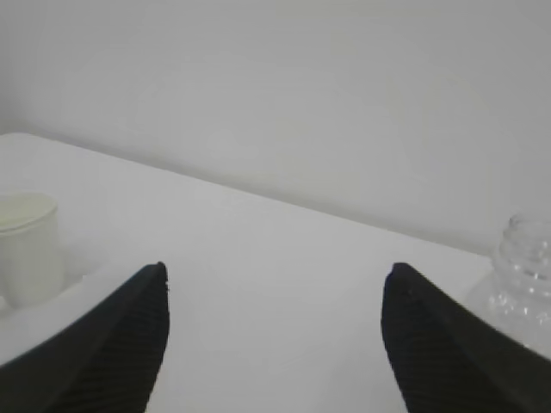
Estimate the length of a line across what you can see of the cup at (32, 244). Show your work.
Actual span ≈ 10.0 cm
Edges: (32, 193), (32, 305)
Apparent span = 305 - 193 = 112 px
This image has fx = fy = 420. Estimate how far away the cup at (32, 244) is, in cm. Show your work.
Depth = focal length · actual span / apparent span = 420 · 10.0 / 112 = 37.5 cm
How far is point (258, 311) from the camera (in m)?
0.377
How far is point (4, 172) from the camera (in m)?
0.657
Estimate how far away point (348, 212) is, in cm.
53.2
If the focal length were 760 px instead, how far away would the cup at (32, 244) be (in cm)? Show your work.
Depth = focal length · actual span / apparent span = 760 · 10.0 / 112 = 67.9 cm
